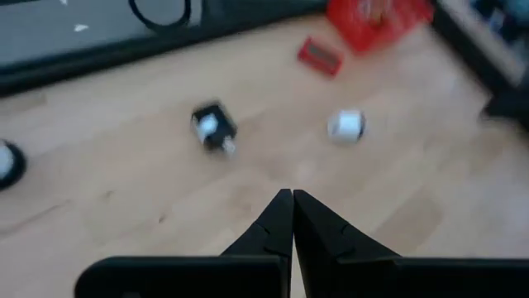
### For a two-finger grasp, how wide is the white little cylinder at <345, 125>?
4.4 centimeters

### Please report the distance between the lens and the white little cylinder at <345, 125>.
31.5 centimeters

